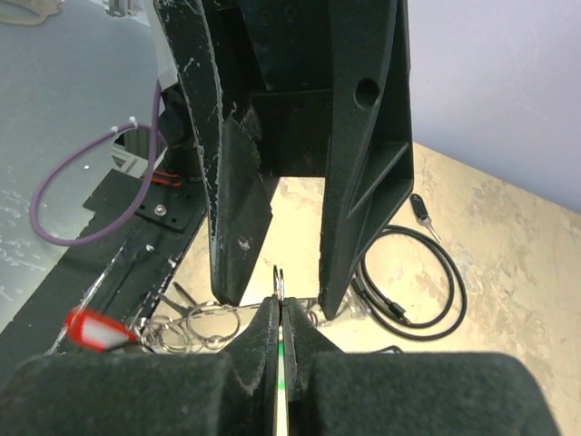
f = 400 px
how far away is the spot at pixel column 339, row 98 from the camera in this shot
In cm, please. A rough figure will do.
13 cm
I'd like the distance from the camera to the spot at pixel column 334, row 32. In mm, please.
123 mm
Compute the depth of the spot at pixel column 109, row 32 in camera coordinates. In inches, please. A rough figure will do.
25 in
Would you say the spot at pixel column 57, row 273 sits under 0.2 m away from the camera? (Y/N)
N
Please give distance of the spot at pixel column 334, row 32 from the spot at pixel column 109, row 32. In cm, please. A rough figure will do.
65 cm
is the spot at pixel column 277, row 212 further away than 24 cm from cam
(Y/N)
Y
